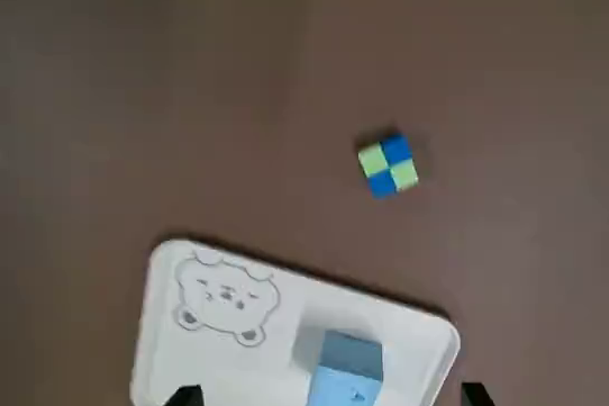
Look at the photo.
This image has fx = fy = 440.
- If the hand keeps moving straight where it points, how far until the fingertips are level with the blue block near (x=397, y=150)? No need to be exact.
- 22 cm.
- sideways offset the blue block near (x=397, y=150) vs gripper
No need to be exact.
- Right by 4 cm.
